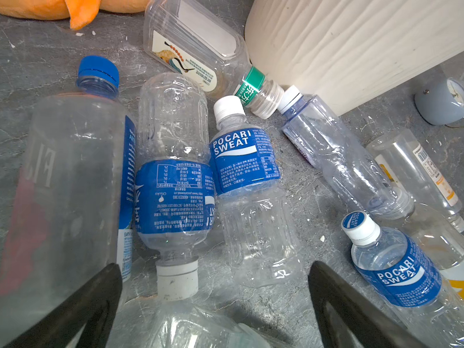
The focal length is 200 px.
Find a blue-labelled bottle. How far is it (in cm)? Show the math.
Pixel: (175, 185)
Edge pixels: (135, 186), (214, 186)
Apparent size = 214 - 135 = 79 px
Real size ~ 5.8 cm
Distance from the camera = focal length * real size / apparent size = 200 * 5.8 / 79 = 14.7 cm
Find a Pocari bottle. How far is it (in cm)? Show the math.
Pixel: (391, 261)
Edge pixels: (389, 305), (434, 266)
Apparent size = sqrt((434 - 389)**2 + (305 - 266)**2) = 60 px
Real size ~ 5.9 cm
Distance from the camera = focal length * real size / apparent size = 200 * 5.9 / 60 = 19.7 cm
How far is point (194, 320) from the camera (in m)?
0.170
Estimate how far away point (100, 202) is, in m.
0.120
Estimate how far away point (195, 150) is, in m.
0.154
